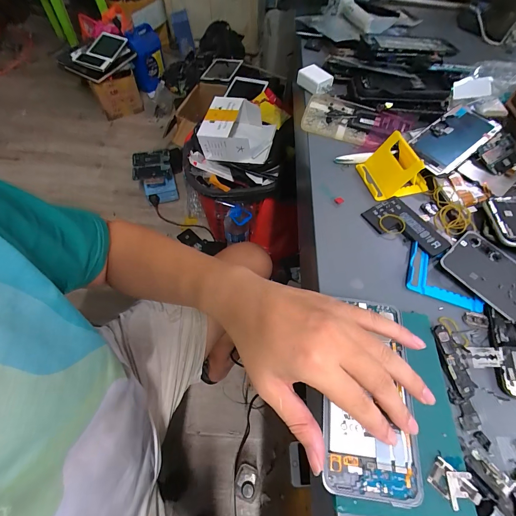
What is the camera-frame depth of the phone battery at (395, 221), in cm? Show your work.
Edges: (376, 204), (440, 257)
True size across the view: about 10.6 cm
Size in pixels = sqrt((440 - 376)^2 + (257 - 204)^2) = 83 px
Focal length: about 290 px
Distance from the camera = focal length * true size / size in pixels = 290 * 10.6 / 83 = 37.0 cm
